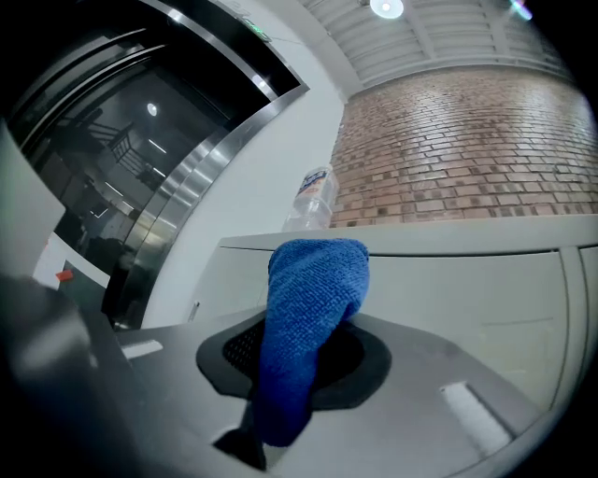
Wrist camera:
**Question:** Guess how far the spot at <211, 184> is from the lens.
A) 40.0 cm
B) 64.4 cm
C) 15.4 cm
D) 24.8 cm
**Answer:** A

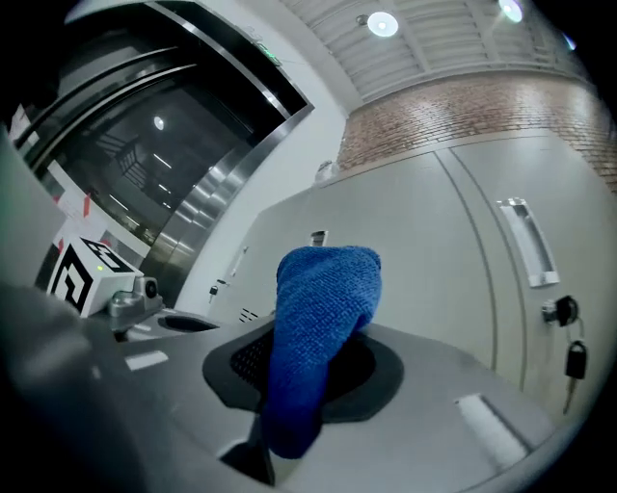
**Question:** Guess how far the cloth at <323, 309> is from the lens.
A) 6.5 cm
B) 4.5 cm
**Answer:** A

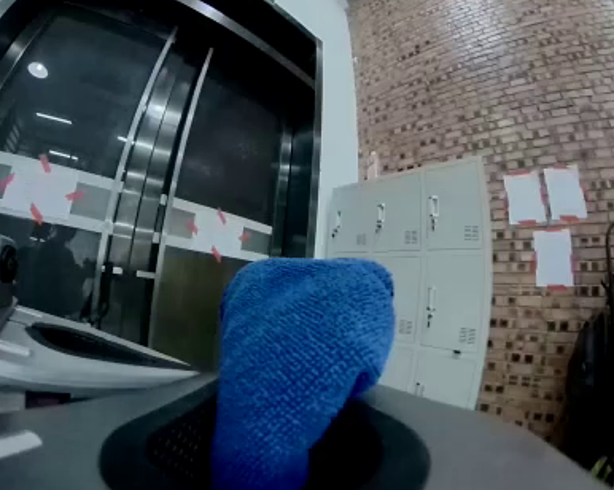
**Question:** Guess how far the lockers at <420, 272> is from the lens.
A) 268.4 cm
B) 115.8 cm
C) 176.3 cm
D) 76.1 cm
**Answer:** B

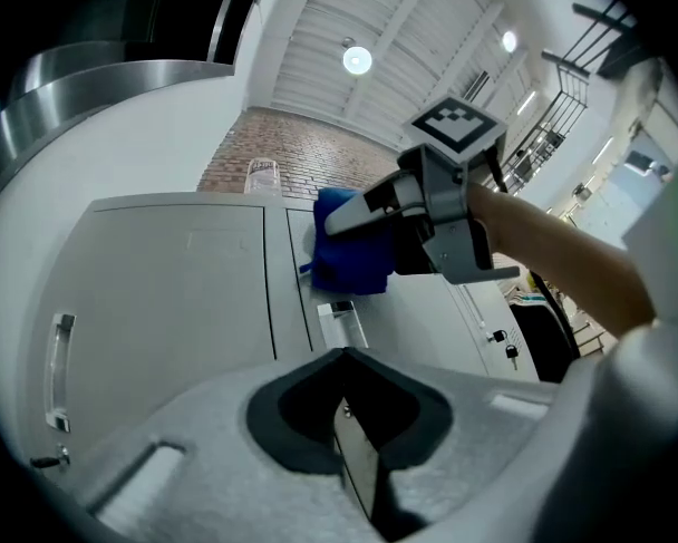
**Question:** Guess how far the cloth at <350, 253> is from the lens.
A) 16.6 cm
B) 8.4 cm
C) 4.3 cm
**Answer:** A

